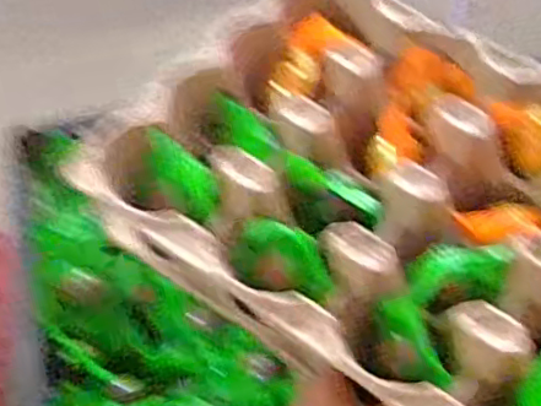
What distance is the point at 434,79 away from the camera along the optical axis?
0.559 m

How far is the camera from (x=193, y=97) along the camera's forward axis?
1.850 feet

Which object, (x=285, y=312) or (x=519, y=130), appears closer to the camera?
(x=285, y=312)

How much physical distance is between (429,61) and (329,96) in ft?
0.268

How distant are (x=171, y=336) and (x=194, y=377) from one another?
0.048 metres

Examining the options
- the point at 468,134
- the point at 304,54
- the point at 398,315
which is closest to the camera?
the point at 398,315

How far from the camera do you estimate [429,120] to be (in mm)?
521

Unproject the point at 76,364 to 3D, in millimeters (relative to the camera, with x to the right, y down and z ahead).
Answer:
(-166, 143, 679)

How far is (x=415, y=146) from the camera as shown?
54.0cm

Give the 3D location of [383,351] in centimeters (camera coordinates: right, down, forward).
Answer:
(7.2, 9.4, 45.9)

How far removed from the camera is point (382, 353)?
18.08 inches

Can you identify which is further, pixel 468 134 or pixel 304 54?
pixel 304 54

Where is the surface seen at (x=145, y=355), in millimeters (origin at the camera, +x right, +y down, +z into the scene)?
(-111, 140, 699)

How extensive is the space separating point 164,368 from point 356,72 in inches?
12.88

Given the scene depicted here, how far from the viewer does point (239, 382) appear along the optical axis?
2.205 feet

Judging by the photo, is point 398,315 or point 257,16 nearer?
point 398,315

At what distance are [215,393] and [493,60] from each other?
1.233 ft

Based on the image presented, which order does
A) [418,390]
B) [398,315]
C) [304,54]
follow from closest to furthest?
1. [418,390]
2. [398,315]
3. [304,54]

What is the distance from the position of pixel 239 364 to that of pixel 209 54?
0.286 metres

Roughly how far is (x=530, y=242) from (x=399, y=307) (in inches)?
3.69

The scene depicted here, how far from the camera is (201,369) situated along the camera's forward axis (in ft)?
2.255

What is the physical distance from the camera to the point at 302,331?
17.28 inches

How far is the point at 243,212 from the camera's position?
51.3cm
